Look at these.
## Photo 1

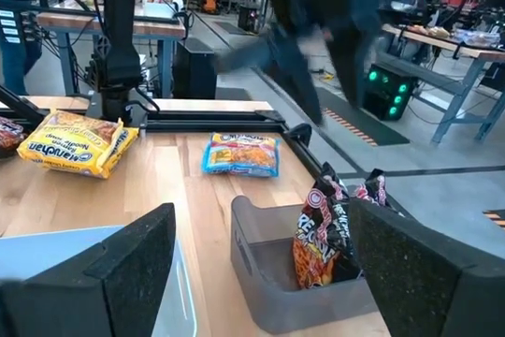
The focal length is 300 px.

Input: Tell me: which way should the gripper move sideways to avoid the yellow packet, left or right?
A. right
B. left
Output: A
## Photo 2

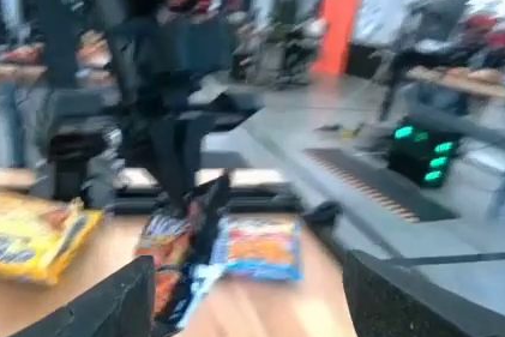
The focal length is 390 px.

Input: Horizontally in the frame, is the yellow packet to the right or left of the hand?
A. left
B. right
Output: A
